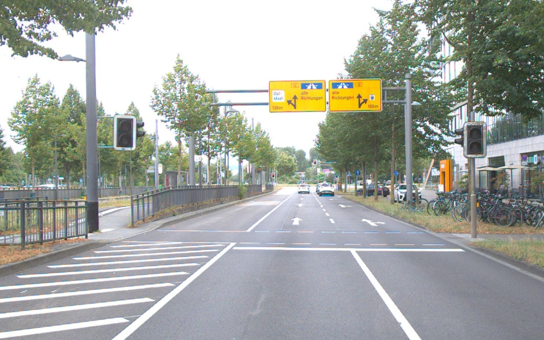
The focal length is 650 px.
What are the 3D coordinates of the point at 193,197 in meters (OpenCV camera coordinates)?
(-3.89, 1.33, 32.57)

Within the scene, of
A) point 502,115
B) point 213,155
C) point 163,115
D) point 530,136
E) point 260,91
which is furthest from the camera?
point 530,136

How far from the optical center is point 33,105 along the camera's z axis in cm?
4148

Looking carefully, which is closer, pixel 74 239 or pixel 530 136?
pixel 74 239

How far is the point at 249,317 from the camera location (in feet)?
24.3

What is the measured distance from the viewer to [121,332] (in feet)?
22.2

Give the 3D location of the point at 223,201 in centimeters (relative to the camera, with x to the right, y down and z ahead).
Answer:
(-321, 198, 4278)

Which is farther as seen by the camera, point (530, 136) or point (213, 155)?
point (530, 136)

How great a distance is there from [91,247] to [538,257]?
9580 mm

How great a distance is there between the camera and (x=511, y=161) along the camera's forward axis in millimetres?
57271

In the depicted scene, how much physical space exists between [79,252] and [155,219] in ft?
31.8

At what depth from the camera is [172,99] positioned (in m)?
31.6

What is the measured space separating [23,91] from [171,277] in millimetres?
35224

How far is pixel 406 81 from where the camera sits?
36419 mm

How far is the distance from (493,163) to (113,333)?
199 ft

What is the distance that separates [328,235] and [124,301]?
11.4 metres

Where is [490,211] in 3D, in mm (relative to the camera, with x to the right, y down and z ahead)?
(7558, 1358, 21901)

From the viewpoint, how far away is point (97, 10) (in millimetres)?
10987

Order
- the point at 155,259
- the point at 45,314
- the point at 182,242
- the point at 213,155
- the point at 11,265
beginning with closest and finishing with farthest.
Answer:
the point at 45,314
the point at 11,265
the point at 155,259
the point at 182,242
the point at 213,155

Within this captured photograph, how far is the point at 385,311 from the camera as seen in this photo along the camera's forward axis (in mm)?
7908

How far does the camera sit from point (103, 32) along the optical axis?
37.2ft

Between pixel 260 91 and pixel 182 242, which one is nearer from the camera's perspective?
pixel 182 242

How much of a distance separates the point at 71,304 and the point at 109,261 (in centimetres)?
440
